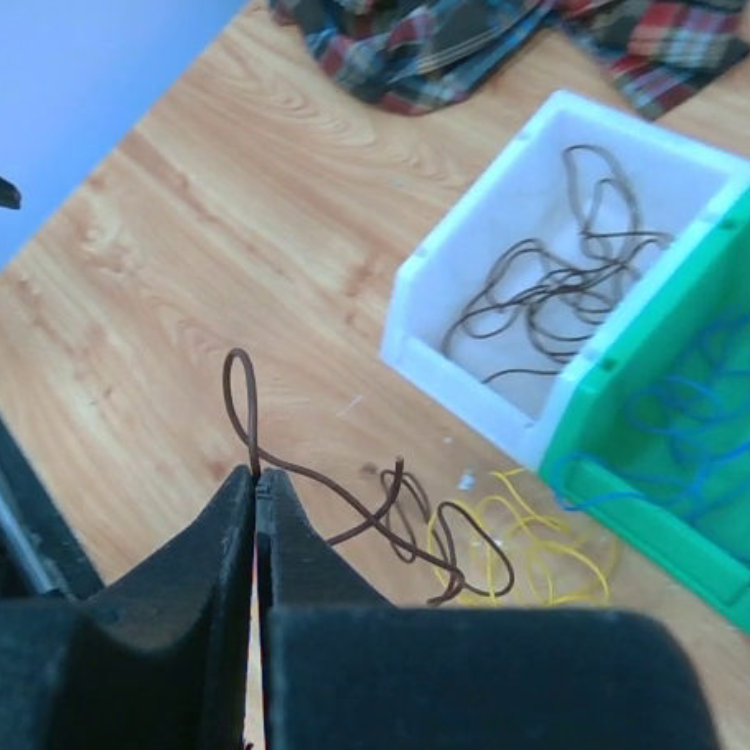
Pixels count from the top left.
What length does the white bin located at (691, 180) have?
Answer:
18.4 centimeters.
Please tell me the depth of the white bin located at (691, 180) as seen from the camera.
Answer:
36.2 centimeters.
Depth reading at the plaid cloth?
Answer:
52.8 centimeters.
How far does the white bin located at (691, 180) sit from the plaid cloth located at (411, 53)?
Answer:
24.8 centimeters.
